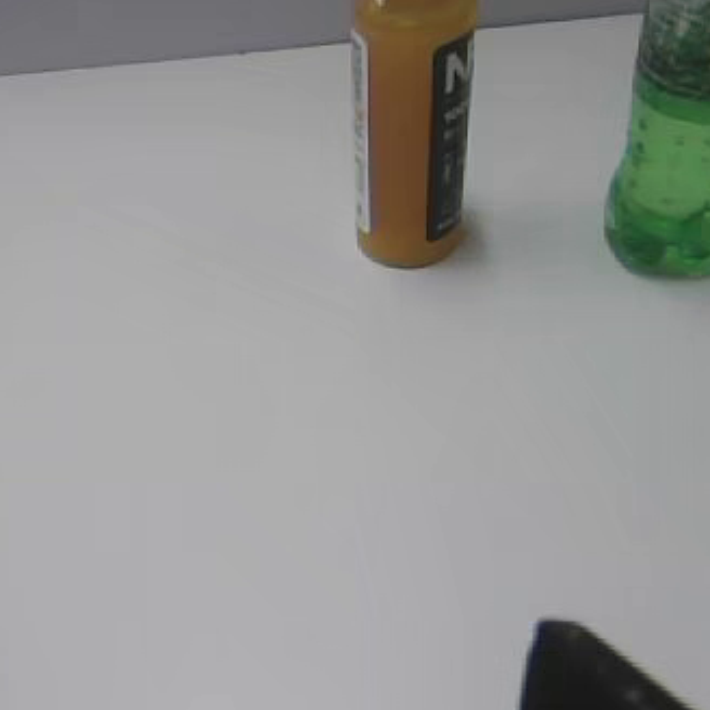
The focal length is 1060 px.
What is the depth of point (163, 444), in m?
0.436
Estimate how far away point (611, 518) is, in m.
0.397
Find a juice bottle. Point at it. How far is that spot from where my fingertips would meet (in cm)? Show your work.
Where the fingertips would meet: at (242, 704), depth ~ 12.0 cm
Juice bottle: at (416, 5), depth ~ 41.5 cm
Ahead = object depth - fingertip depth = 41.5 - 12.0 = 29.5 cm
Right of the fingertips ~ 7.3 cm
Down from the fingertips ~ -19.2 cm
Total distance = sqrt(ahead**2 + right**2 + down**2) = sqrt(29.5**2 + 7.3**2 + (-19.2)**2) = 35.9 cm
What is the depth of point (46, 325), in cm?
49.1
